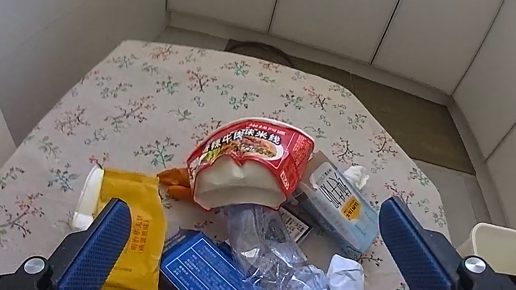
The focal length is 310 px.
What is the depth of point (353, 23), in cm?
102.3
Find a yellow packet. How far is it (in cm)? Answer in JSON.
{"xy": [133, 275], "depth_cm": 21.8}
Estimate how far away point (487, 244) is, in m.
0.39
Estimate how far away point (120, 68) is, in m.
0.49
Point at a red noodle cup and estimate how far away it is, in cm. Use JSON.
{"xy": [255, 161], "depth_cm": 26.6}
